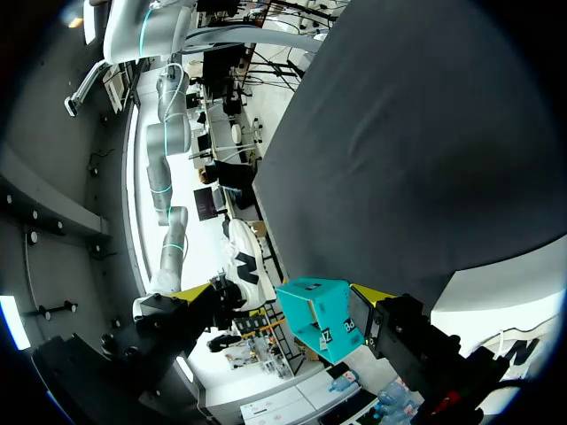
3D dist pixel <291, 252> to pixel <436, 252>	75.3 cm.
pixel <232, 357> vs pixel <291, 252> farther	Pixel <232, 357>.
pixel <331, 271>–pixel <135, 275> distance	313.4 cm.
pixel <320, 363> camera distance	267.7 cm.
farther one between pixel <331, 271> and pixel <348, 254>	Pixel <331, 271>.
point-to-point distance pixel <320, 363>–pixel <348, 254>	342.0 cm.
